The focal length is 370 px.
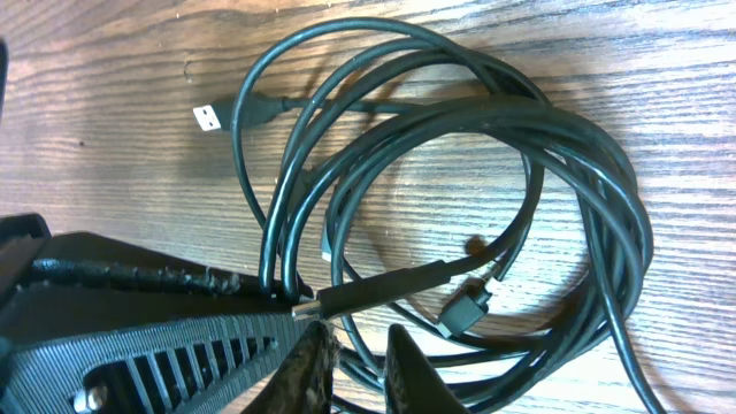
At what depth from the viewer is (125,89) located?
0.661ft

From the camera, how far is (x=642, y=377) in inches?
5.10

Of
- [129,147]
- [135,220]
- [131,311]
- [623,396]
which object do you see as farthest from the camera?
[135,220]

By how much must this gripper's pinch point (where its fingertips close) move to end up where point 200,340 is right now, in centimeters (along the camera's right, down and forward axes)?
(-4.6, 0.3, 1.0)

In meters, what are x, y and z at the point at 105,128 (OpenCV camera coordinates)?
(-0.154, -0.046, 0.220)

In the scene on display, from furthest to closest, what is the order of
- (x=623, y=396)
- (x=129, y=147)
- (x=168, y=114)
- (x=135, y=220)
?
(x=135, y=220) → (x=129, y=147) → (x=168, y=114) → (x=623, y=396)

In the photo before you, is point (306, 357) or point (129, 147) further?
point (129, 147)

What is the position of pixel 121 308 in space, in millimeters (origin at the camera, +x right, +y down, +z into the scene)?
(-62, 26, 94)

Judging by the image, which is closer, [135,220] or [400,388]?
[400,388]

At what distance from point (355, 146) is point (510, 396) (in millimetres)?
119

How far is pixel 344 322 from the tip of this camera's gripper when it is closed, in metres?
0.043

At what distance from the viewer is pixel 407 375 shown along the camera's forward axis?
0.218 ft

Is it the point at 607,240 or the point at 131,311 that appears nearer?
the point at 131,311

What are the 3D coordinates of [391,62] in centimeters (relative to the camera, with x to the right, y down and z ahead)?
(0.9, -4.9, 12.9)

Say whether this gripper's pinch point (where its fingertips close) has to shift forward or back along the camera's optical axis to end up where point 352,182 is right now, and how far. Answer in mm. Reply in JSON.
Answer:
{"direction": "forward", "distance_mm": 29}

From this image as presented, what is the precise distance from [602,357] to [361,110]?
0.455 ft

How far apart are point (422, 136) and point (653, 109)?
72 millimetres

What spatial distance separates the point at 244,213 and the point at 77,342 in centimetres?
11.8

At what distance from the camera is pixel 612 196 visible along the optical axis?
0.381ft

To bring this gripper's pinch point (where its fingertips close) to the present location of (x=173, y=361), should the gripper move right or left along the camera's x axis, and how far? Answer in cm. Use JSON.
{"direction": "left", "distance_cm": 5.4}

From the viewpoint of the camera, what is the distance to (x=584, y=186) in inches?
4.46

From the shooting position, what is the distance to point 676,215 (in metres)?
0.122

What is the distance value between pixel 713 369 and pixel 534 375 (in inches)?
2.40

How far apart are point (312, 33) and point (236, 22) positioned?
4.2 centimetres

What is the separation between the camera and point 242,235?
0.675 ft

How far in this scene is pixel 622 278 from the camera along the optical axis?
0.127 meters

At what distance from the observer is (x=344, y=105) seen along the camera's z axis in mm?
130
